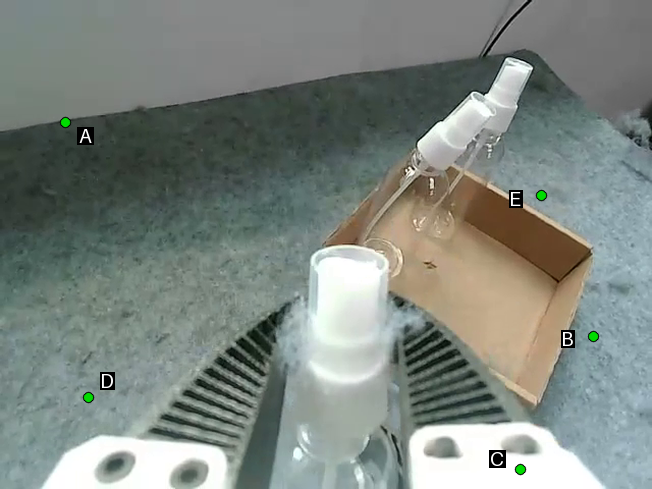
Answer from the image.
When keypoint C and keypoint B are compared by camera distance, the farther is keypoint B.
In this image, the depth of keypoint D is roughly 0.252 meters.
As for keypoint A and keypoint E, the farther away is keypoint E.
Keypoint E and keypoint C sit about 0.417 meters from each other.
